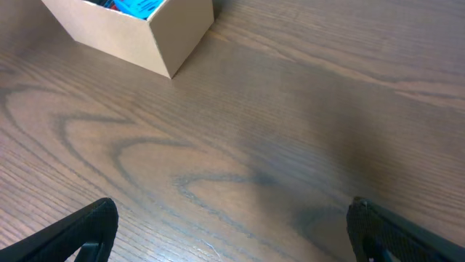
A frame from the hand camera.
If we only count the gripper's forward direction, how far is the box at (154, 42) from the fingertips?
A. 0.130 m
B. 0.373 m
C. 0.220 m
C. 0.220 m
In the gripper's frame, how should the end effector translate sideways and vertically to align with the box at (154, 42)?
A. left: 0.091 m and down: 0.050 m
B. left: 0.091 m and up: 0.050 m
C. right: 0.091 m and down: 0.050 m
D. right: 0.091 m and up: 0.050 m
B. left: 0.091 m and up: 0.050 m
